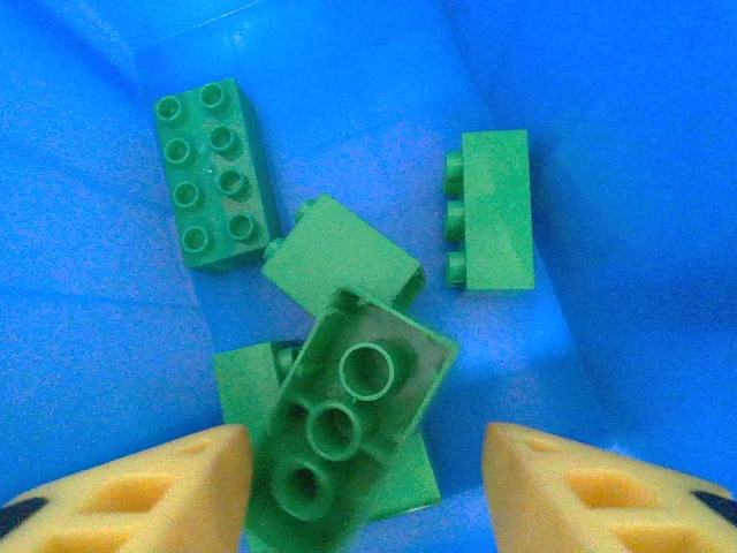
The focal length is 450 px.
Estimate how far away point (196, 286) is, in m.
0.172
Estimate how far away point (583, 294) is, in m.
0.136
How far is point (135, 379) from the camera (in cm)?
12.1
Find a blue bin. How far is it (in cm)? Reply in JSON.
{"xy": [615, 357], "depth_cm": 13.0}
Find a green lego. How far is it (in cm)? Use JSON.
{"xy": [487, 173], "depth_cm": 13.2}
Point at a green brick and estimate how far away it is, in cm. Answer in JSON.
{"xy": [331, 252], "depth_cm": 13.4}
